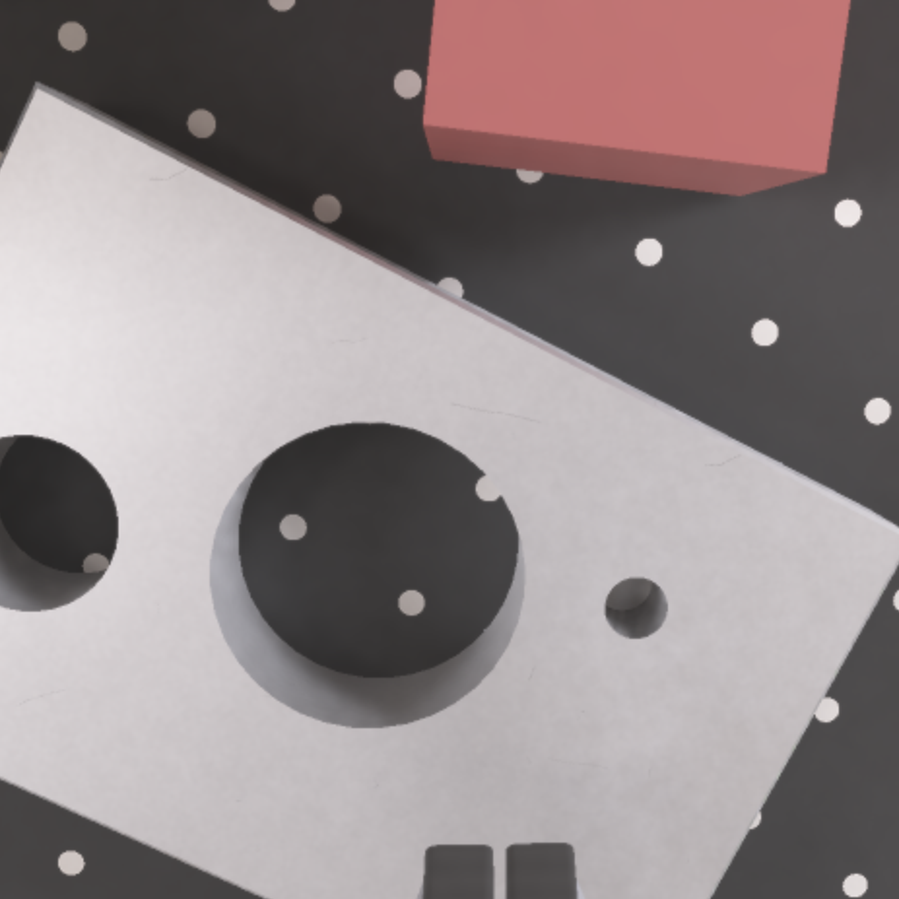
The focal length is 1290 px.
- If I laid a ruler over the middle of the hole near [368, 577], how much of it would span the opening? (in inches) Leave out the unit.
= 1.2
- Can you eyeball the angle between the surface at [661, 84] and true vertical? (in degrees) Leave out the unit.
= 90
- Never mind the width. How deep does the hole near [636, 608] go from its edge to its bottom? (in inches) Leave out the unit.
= 0.4
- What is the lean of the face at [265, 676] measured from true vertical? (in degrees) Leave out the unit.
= 1
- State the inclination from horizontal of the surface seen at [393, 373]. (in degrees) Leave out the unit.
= 0
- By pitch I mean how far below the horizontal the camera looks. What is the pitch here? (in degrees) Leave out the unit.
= 82
